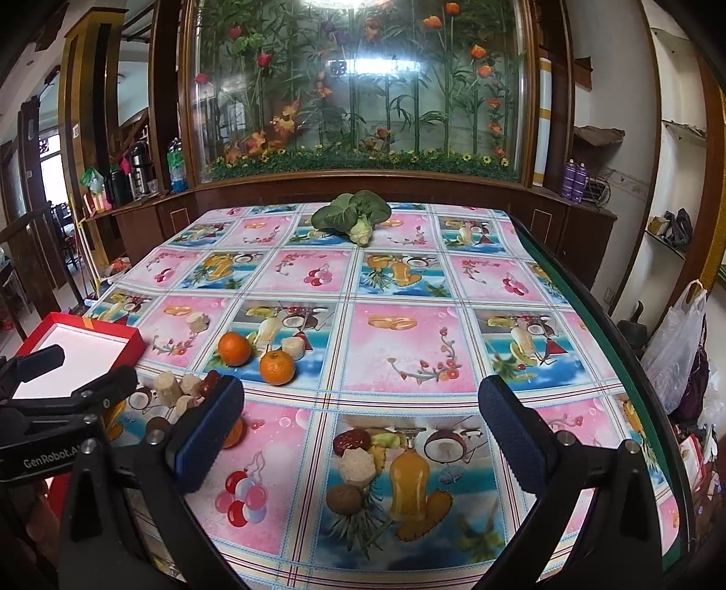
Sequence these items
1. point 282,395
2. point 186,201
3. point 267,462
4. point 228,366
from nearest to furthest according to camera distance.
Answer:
point 267,462 < point 282,395 < point 228,366 < point 186,201

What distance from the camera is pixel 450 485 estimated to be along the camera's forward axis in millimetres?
158

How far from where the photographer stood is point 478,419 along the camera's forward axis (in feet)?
0.666

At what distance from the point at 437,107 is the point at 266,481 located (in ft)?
4.872

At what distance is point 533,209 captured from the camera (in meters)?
1.182

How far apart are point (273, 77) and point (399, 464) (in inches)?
60.40

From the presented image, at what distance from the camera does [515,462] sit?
68 mm

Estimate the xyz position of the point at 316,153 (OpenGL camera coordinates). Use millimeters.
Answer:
(-218, 729, -1255)

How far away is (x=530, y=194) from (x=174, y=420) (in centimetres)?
154.2

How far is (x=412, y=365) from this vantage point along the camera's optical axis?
0.257m

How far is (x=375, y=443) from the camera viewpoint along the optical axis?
0.628 feet

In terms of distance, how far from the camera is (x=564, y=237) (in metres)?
1.129

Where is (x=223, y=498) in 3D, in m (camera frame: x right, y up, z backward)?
(-0.097, -0.142, -0.144)

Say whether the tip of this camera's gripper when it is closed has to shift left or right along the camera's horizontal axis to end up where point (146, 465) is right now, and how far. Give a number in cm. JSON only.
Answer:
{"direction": "left", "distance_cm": 5.7}

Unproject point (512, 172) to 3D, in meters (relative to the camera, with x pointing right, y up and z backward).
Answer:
(0.785, 0.654, -1.175)

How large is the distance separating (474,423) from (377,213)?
0.392m

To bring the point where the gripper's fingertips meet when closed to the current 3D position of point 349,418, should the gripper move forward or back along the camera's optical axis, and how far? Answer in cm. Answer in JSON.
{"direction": "forward", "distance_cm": 8.1}

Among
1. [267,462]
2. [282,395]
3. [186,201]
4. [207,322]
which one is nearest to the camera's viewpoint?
[267,462]

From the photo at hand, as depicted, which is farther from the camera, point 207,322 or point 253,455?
point 207,322

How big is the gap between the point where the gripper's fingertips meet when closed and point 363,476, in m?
0.082

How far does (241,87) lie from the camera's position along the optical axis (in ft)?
3.368

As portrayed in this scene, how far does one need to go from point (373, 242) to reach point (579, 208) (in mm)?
1262

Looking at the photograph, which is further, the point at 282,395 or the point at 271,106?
the point at 271,106

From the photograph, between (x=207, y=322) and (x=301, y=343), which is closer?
(x=301, y=343)

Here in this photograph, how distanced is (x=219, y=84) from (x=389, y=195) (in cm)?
111.9

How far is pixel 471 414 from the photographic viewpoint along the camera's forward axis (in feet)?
0.681

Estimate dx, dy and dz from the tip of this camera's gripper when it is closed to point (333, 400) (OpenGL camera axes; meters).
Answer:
(-0.023, -0.049, -0.096)
